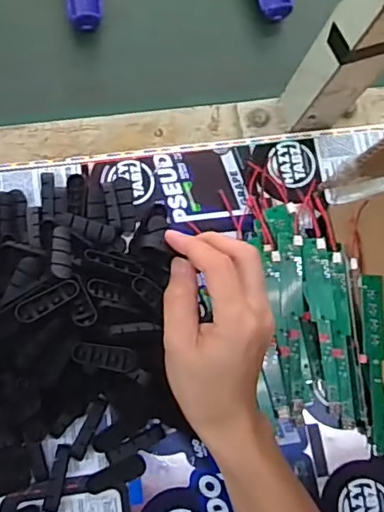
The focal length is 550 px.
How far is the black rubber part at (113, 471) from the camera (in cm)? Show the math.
Edge pixels: (87, 487), (145, 462)
Actual span ~ 4.8 cm
Apparent span = sqrt((145 - 87)**2 + (487 - 462)**2) = 63 px
Distance from the camera = focal length * actual span / apparent span = 550 * 4.8 / 63 = 41.9 cm
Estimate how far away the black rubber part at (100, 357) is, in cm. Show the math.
Edge pixels: (72, 353), (137, 362)
Actual span ~ 4.8 cm
Apparent span = sqrt((137 - 72)**2 + (362 - 353)**2) = 66 px
Distance from the camera = focal length * actual span / apparent span = 550 * 4.8 / 66 = 40.0 cm
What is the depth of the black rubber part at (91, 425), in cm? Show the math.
Edge pixels: (102, 397), (74, 458)
Actual span ~ 5.2 cm
Apparent span = sqrt((102 - 74)**2 + (458 - 397)**2) = 67 px
Distance from the camera = focal length * actual span / apparent span = 550 * 5.2 / 67 = 42.7 cm
